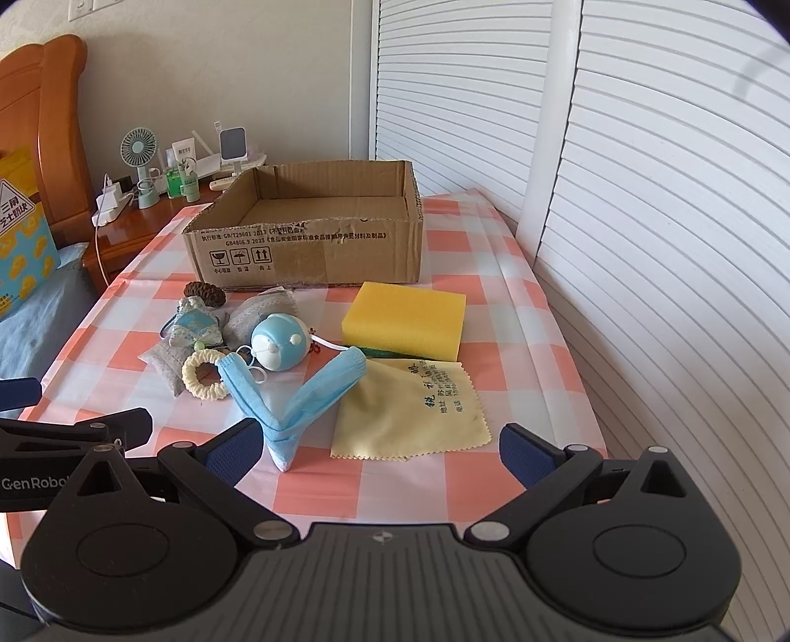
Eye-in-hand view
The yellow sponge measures 0.098 metres across.
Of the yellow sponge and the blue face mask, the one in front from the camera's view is the blue face mask.
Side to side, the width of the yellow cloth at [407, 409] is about 0.108 metres.
